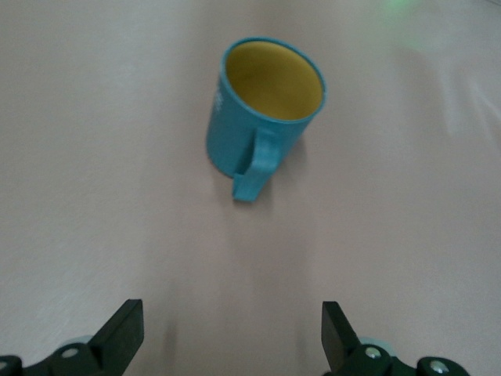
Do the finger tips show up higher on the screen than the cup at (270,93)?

No.

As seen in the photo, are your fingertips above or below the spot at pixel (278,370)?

In the photo, the fingertips are above the spot at pixel (278,370).

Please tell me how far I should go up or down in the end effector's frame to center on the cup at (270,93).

For the arm to point straight at the cup at (270,93), its up/down shift in the gripper's own frame is 13.9 cm up.

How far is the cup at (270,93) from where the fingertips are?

The fingertips are 18.2 cm from the cup at (270,93).

